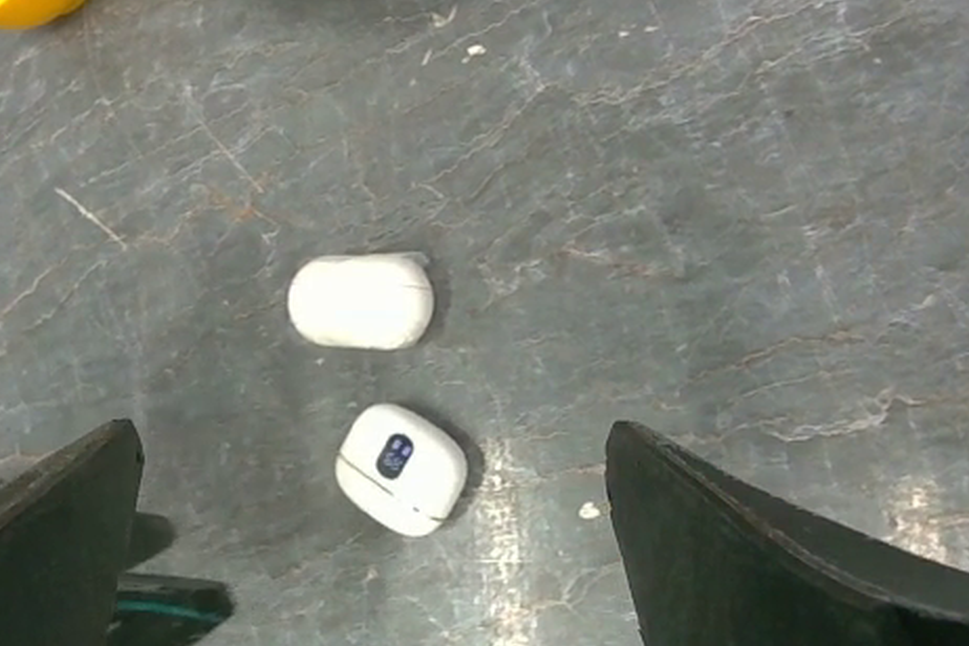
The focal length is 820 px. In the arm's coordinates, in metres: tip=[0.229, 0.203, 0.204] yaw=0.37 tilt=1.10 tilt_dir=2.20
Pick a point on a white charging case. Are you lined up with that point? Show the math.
White charging case: pixel (397, 464)
Spot straight below the gripper: (603, 457)
Gap right in the picture: about -0.076 m
Gap up in the picture: about -0.002 m
Picture right, in the arm's axes = (cos(yaw), sin(yaw)) = (cos(0.37), sin(0.37)) = (0.932, 0.362)
Picture up, in the arm's axes = (-sin(yaw), cos(yaw)) = (-0.362, 0.932)
Move = gap right * picture right + gap up * picture up = -0.076 * (0.932, 0.362) + (-0.002) * (-0.362, 0.932) = (-0.070, -0.029) m
New position = tip + move = (0.229, 0.203) + (-0.070, -0.029) = (0.159, 0.174) m
Length of the move = sqrt((-0.070)^2 + (-0.029)^2) = 0.076 m
Lined up (within 0.02 m)? 0.076 >= 0.02, so no
